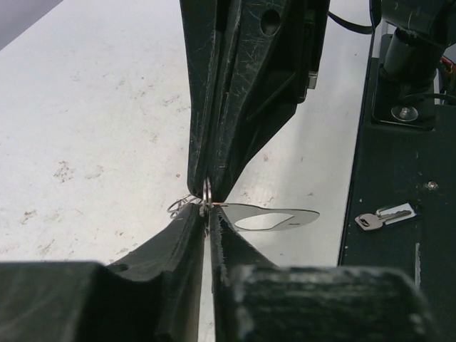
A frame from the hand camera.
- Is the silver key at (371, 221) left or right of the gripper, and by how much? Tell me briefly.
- 16.0 cm to the right, roughly.
